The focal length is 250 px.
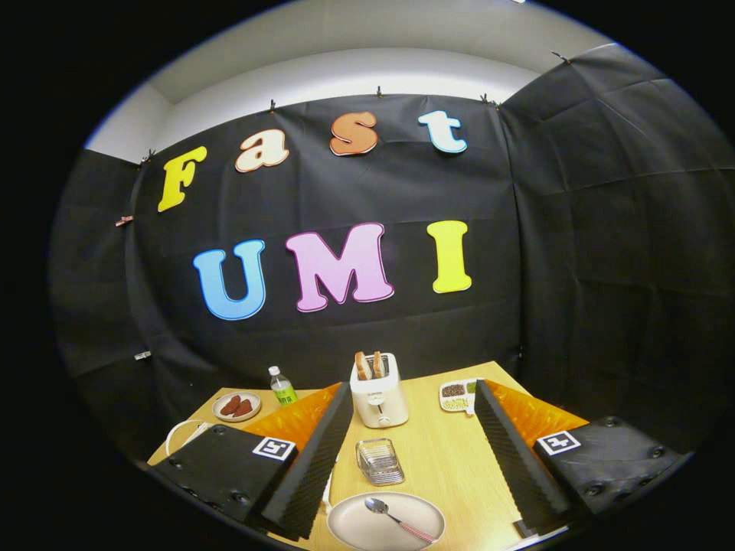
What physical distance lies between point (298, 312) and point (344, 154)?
2.319 ft

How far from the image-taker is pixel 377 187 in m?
0.894

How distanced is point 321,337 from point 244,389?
409mm

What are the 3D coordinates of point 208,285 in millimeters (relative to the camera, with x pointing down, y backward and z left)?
(36, -821, 616)

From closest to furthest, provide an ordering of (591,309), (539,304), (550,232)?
1. (591,309)
2. (550,232)
3. (539,304)

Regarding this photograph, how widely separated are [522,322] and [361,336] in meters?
0.715

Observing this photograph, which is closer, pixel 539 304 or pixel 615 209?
pixel 615 209

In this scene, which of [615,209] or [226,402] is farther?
[226,402]

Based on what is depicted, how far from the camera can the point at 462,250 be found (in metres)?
0.912

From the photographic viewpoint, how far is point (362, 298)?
0.874 meters

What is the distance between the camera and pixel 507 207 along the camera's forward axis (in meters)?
0.933

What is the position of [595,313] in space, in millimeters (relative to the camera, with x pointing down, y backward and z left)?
(148, -600, -788)

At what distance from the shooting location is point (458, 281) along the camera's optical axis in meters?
0.911

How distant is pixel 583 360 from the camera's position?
63.0 cm

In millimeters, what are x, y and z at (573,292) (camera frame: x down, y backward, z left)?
(66, -696, -755)

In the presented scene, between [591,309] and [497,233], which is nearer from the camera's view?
[591,309]

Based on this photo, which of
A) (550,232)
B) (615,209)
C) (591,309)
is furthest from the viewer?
(550,232)

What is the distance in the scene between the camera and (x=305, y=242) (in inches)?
33.81

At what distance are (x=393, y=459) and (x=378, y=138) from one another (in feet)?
3.973

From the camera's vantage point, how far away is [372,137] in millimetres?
907

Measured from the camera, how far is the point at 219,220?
832 mm

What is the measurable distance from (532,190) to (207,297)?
4.594 ft

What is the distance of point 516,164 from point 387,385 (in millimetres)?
1143
